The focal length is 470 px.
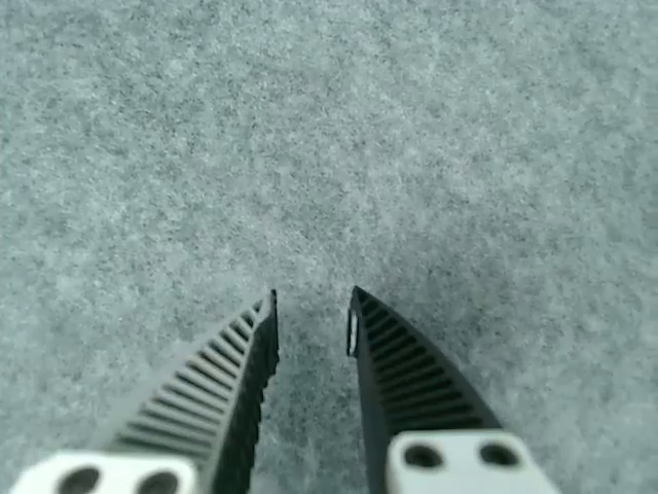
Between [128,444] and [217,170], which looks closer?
[128,444]

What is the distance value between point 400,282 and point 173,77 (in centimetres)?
10.8

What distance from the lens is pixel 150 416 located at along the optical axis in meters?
0.081

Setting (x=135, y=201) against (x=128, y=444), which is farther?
(x=135, y=201)

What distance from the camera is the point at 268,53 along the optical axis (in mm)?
167

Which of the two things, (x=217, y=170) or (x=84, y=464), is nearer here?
(x=84, y=464)

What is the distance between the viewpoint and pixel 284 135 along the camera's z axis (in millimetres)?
167

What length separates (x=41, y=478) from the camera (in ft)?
0.207

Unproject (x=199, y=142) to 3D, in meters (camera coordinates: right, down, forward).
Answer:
(-0.043, -0.034, 0.164)

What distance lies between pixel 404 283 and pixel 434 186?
0.037 metres

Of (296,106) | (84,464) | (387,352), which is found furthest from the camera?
(296,106)

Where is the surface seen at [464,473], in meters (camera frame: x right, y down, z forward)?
(0.024, 0.040, 0.081)

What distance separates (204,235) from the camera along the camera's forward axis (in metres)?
0.162

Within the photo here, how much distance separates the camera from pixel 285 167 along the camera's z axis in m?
0.166

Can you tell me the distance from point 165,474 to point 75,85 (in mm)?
141

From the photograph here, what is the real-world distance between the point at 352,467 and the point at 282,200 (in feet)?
0.319

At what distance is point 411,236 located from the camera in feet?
0.557

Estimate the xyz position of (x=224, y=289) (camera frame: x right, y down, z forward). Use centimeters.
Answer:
(-3.4, 1.7, 16.2)

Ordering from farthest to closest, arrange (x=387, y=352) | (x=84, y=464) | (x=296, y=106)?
(x=296, y=106), (x=387, y=352), (x=84, y=464)

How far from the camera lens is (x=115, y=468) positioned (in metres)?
0.066

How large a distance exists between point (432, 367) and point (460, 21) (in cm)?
13.2

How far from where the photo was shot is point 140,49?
16.3cm

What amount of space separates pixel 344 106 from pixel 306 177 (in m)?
0.029
